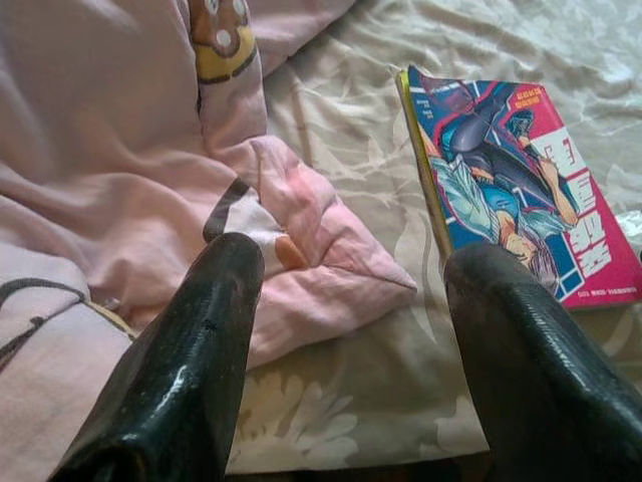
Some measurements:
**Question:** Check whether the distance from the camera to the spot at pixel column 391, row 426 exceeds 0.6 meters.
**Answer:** no

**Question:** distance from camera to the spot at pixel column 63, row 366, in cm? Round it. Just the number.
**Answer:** 13

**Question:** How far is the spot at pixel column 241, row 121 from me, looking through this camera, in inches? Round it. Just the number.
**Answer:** 11

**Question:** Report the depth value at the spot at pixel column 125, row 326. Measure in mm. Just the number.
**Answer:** 171

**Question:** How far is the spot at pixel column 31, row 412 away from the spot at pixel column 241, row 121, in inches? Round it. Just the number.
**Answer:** 8

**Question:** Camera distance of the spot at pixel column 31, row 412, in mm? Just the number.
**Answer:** 121

